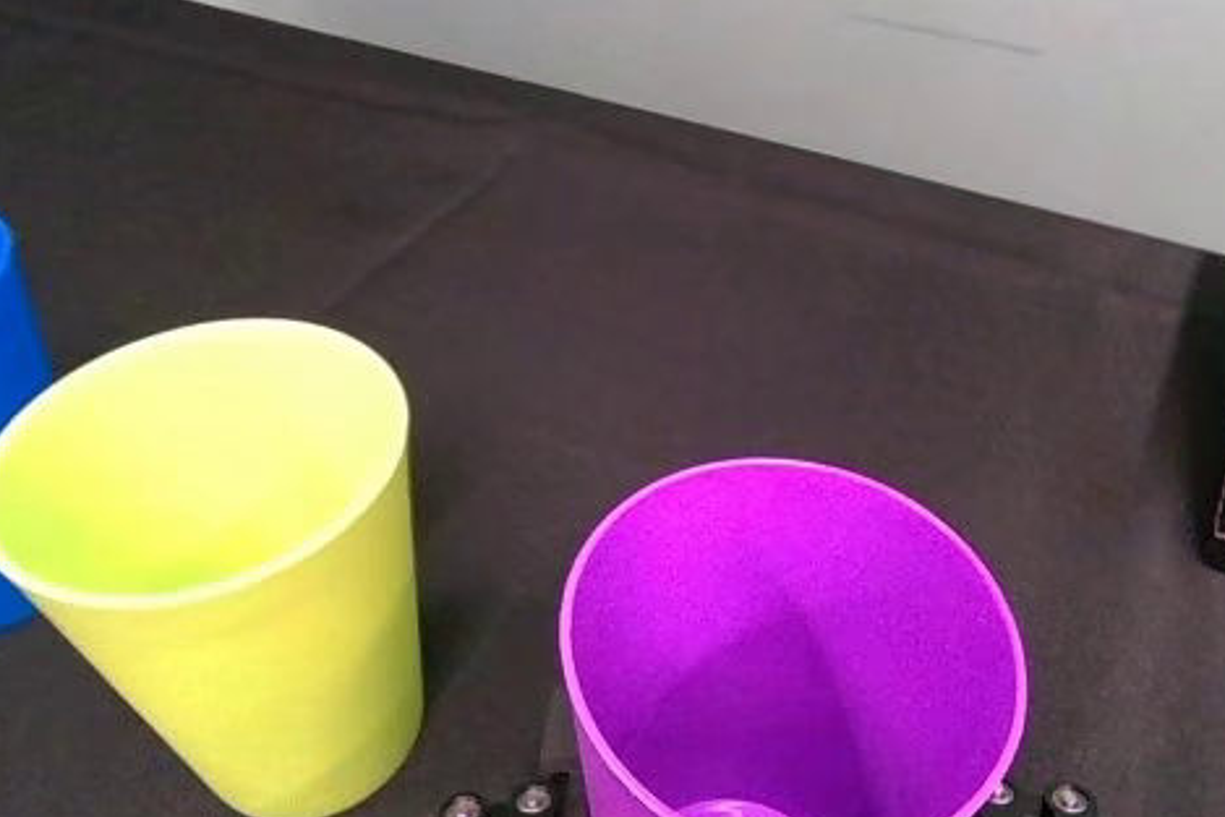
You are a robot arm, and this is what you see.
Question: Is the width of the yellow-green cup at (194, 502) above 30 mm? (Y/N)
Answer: Y.

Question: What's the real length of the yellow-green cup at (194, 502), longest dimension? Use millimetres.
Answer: Approximately 87 mm.

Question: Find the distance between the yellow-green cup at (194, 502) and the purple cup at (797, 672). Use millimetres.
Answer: Approximately 118 mm.

